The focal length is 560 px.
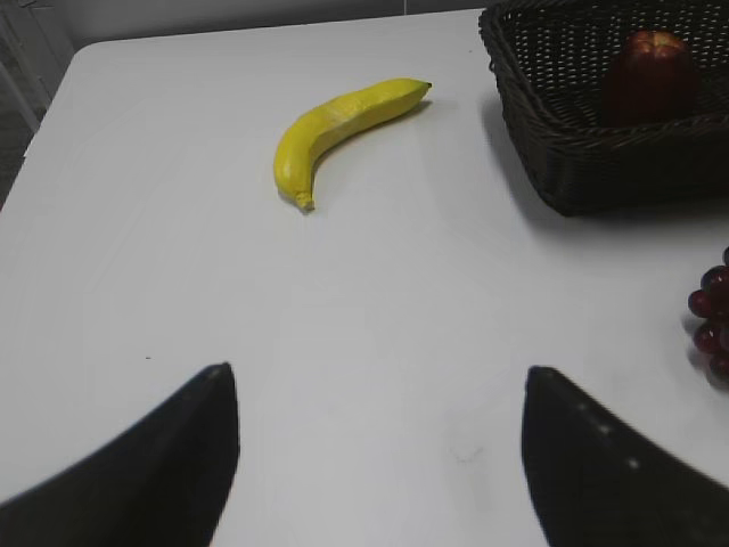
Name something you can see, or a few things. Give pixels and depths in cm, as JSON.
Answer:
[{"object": "apple", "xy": [648, 74], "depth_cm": 44.7}, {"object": "basket", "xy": [548, 138], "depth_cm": 37.2}]

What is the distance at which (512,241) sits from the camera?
17.37 inches

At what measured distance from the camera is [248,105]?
556 mm

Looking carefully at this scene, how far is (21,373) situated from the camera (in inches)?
14.85

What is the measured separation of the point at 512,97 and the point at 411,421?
0.238m

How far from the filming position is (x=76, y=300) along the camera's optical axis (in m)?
0.414

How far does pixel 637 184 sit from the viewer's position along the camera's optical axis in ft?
1.319

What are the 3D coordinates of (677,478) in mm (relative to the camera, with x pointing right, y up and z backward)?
(42, -30, -76)

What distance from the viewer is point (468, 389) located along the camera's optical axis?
0.365 m

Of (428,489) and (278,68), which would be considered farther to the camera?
(278,68)

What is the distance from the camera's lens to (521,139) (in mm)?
439

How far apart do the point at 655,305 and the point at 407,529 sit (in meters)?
0.233

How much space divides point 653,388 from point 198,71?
20.28 inches

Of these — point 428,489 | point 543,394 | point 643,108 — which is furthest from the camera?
point 643,108

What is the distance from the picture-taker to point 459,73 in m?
0.582

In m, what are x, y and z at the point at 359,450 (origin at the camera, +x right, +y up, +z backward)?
(-0.005, -0.118, -0.342)

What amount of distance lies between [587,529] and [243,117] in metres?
0.515
